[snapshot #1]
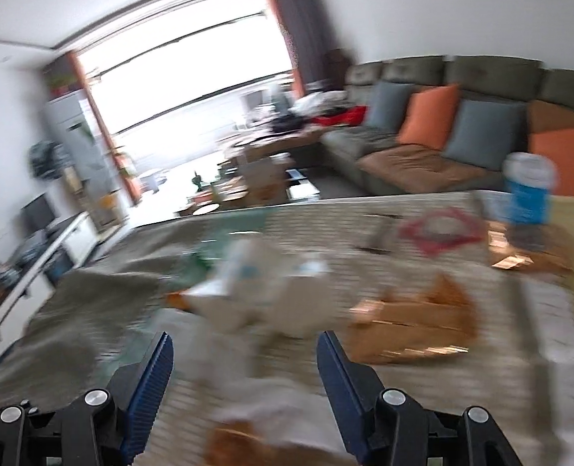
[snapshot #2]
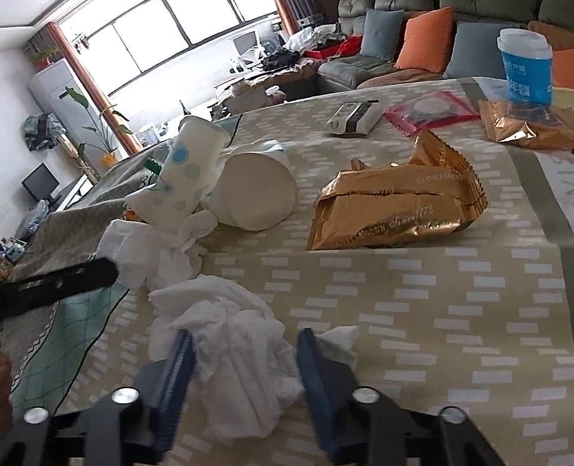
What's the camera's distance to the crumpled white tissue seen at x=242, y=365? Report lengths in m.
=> Around 0.11m.
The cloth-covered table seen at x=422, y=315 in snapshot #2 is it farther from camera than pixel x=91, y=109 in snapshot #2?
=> No.
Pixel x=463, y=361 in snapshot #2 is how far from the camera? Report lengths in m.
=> Around 0.10m.
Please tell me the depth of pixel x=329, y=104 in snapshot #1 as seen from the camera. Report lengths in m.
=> Around 2.69m.
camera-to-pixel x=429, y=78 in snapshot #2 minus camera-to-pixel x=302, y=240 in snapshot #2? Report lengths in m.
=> Around 1.06m.
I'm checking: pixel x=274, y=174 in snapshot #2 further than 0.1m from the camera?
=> Yes.
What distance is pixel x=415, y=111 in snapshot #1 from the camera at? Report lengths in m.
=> Around 1.64m.
